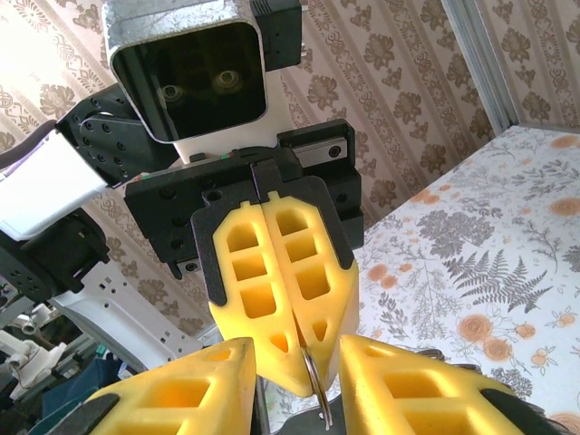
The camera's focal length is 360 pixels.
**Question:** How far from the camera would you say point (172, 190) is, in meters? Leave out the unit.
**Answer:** 0.140

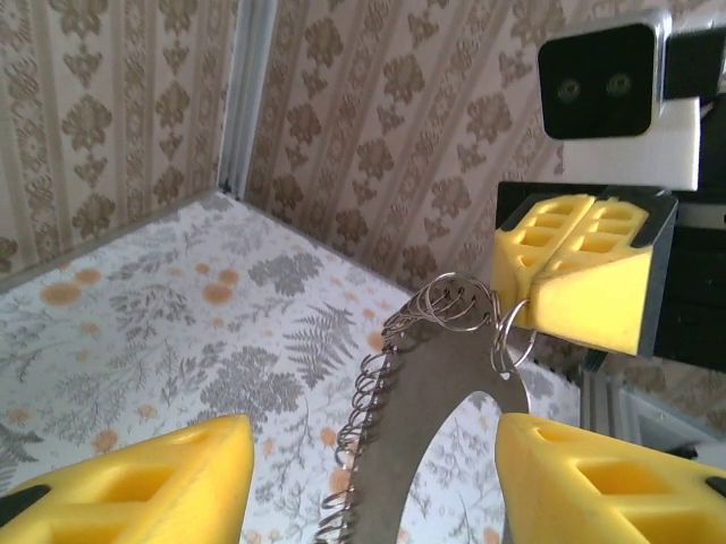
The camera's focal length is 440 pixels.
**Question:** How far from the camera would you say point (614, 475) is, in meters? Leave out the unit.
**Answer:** 0.072

